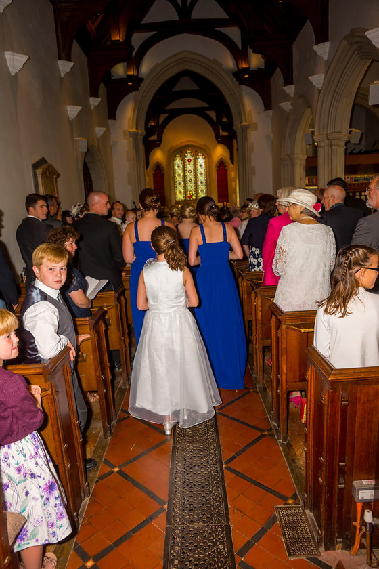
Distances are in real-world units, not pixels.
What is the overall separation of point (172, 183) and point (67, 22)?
15.9 m

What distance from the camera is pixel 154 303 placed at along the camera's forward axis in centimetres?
290

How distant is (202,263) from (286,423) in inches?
62.2

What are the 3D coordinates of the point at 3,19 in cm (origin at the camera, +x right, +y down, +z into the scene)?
(-236, -336, 487)

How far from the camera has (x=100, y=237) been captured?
12.5 ft

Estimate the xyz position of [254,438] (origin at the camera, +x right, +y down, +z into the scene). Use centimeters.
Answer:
(51, 120, 298)

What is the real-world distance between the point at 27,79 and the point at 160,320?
4757mm

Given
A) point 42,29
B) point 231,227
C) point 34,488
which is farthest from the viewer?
point 42,29

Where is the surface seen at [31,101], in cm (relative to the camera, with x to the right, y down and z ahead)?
(-237, -274, 577)

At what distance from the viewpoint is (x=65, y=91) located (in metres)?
7.57

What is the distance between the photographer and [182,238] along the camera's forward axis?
15.1 ft

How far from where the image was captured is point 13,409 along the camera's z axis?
1591 millimetres

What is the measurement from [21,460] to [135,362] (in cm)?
141

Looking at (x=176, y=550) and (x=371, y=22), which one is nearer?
(x=176, y=550)

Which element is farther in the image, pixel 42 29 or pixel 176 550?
pixel 42 29

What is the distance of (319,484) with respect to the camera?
2.03 metres

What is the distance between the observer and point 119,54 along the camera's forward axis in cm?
923

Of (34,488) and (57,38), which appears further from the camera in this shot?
(57,38)

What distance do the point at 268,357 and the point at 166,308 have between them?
1986mm

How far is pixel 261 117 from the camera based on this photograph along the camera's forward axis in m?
11.7

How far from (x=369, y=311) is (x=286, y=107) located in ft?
29.1

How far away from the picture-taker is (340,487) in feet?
6.13

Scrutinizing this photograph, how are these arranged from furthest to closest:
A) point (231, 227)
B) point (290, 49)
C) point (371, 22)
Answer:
1. point (290, 49)
2. point (371, 22)
3. point (231, 227)
